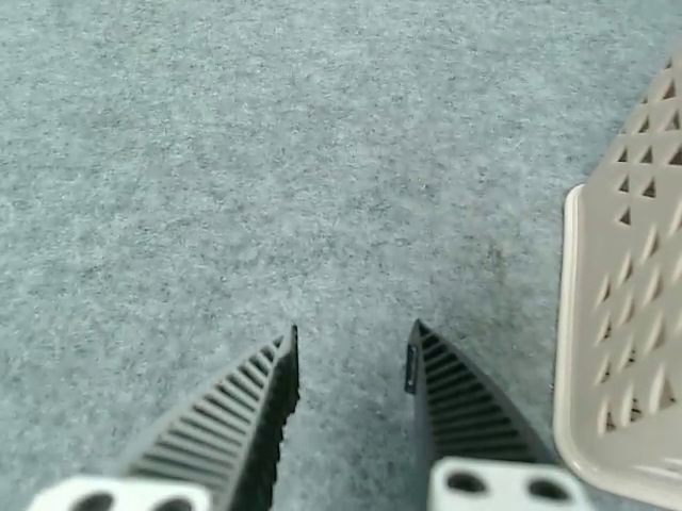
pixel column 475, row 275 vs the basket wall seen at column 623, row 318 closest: the basket wall seen at column 623, row 318
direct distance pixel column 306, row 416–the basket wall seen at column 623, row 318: 104mm
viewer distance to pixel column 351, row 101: 231mm
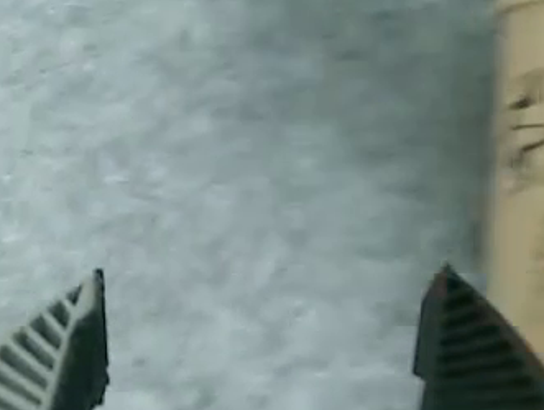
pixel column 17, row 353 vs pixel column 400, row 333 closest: pixel column 17, row 353
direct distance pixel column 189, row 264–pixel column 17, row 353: 91mm
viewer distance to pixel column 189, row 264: 191mm
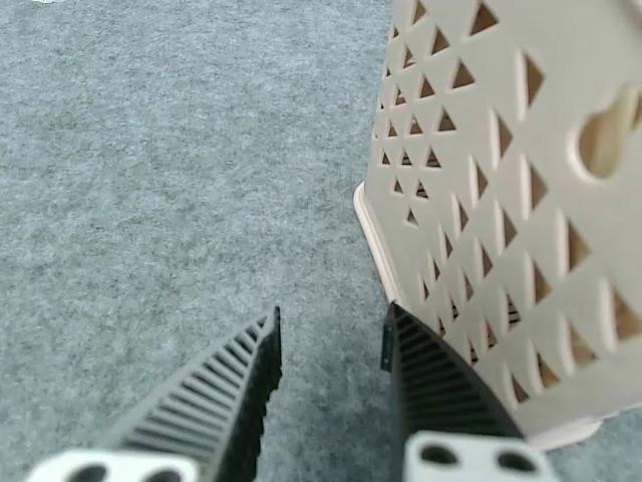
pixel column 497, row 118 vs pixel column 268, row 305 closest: pixel column 497, row 118
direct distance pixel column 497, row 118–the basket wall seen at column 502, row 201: 18mm
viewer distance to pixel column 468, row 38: 104mm
